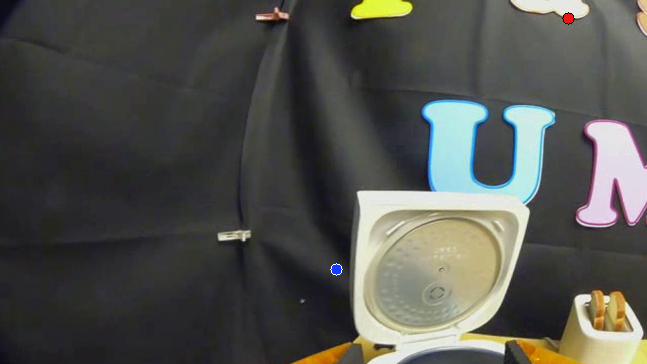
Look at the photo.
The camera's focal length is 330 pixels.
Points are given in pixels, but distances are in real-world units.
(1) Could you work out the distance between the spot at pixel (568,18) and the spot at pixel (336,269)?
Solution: In the real scene, the spot at pixel (568,18) and the spot at pixel (336,269) are separated by 106.3 cm, point to point.
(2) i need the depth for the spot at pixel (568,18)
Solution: From the lens, the spot at pixel (568,18) is about 59.8 cm away.
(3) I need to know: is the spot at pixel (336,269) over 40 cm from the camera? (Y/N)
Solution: Y
